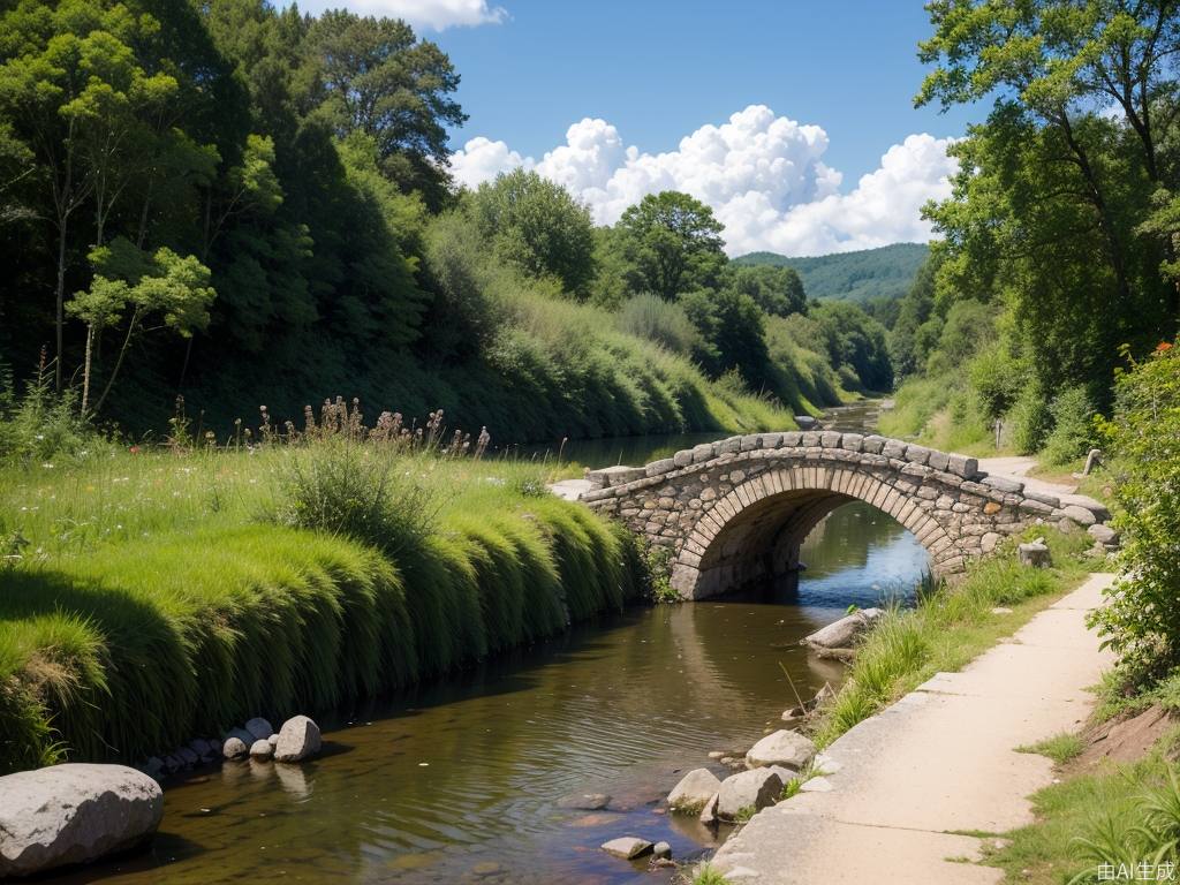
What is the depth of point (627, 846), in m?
6.258
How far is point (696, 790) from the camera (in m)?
7.094
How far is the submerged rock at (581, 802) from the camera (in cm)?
723.0
